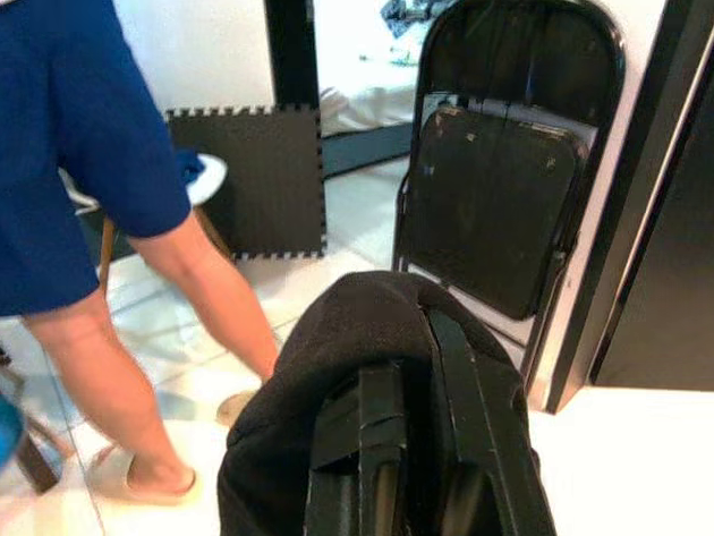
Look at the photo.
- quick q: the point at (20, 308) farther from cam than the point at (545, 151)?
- No
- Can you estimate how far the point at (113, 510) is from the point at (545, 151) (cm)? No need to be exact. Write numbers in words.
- One hundred four centimetres
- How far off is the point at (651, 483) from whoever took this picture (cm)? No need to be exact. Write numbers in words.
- Ninety-one centimetres
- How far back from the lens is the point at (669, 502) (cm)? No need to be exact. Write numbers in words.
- Eighty-eight centimetres
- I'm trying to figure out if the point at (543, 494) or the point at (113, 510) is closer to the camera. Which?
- The point at (543, 494)
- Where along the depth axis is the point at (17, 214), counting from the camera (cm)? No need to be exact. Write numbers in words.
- Fifty-five centimetres
